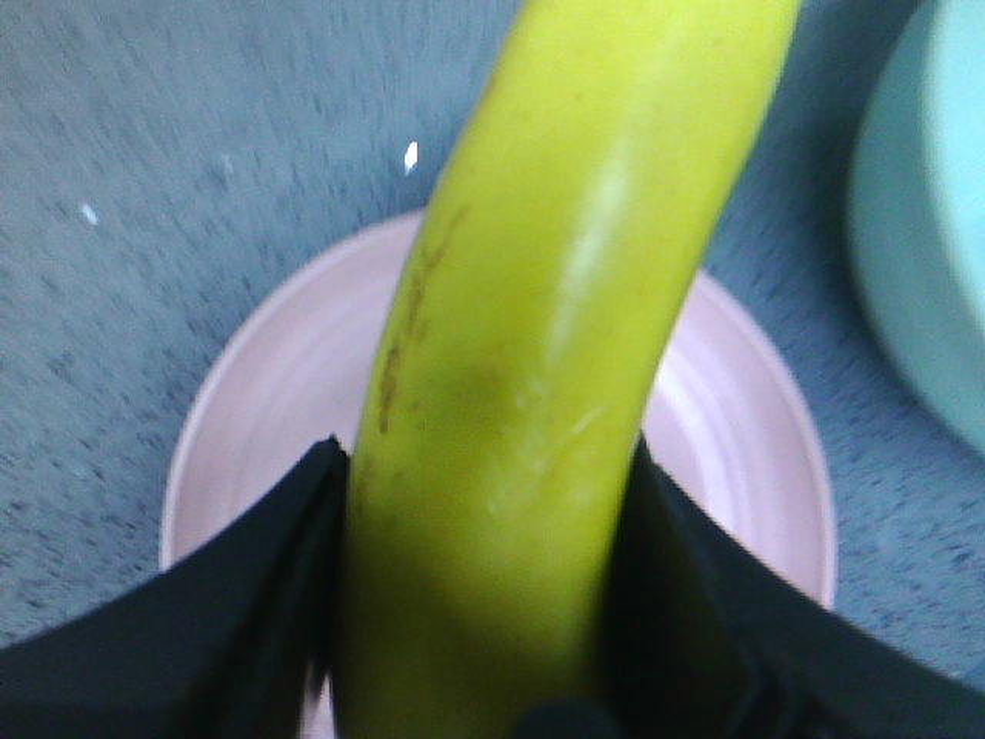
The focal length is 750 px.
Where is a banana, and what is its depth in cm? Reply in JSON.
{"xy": [604, 147], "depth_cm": 9.1}
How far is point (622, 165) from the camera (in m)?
0.092
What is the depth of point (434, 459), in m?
0.089
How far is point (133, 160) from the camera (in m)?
0.252
